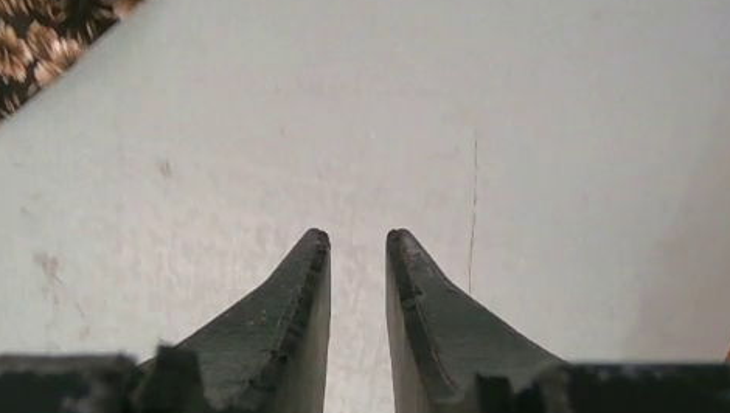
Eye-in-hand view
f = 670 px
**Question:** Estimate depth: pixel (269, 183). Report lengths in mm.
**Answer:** About 238 mm.

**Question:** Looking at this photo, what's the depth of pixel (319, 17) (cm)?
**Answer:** Around 21.0 cm.

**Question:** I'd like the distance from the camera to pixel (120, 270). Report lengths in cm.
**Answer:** That's 26.3 cm.

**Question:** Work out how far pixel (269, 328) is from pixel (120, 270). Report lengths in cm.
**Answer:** roughly 19.1 cm

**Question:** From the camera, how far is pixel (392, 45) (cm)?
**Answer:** Around 21.1 cm.

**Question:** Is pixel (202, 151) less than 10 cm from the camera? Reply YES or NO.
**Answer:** NO

